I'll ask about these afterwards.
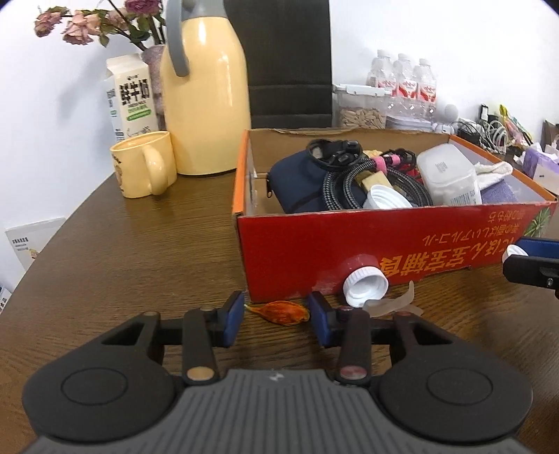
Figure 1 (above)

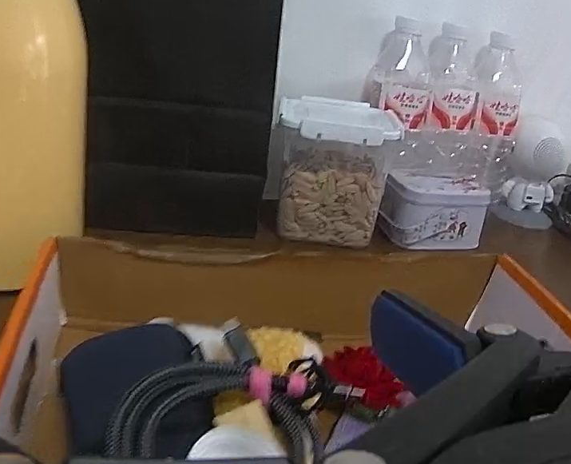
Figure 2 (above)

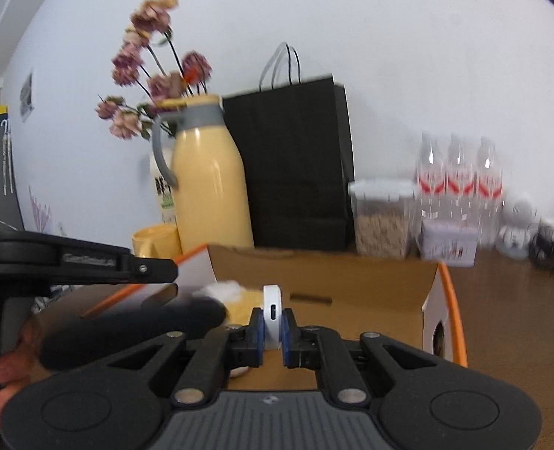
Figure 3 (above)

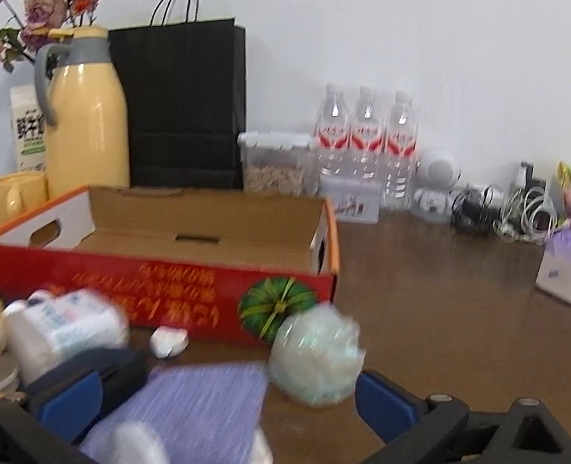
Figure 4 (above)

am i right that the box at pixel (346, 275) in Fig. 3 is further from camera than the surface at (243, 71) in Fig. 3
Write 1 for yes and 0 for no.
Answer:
0
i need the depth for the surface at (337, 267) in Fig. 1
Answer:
~158 mm
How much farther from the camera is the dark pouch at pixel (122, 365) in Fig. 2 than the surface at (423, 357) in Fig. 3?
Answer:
209 mm
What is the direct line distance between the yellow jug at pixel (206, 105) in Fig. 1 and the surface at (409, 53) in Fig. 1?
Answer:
~558 mm
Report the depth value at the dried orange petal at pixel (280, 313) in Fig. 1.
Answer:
~157 mm
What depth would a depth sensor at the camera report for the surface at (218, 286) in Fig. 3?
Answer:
~312 mm
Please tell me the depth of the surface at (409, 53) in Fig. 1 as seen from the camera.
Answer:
~499 mm
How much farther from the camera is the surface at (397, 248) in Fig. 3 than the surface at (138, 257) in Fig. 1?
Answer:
219 mm
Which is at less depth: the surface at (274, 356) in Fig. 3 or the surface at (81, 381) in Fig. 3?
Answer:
The surface at (81, 381) in Fig. 3
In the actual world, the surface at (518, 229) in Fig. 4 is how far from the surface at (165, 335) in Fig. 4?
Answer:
~667 mm
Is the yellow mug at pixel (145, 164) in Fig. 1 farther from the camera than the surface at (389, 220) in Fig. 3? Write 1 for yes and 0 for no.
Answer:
0
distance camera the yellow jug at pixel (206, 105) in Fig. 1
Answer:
~328 mm
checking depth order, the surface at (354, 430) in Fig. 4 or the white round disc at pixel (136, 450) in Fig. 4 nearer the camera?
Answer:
The white round disc at pixel (136, 450) in Fig. 4
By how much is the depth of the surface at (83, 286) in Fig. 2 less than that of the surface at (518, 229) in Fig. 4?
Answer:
300 mm
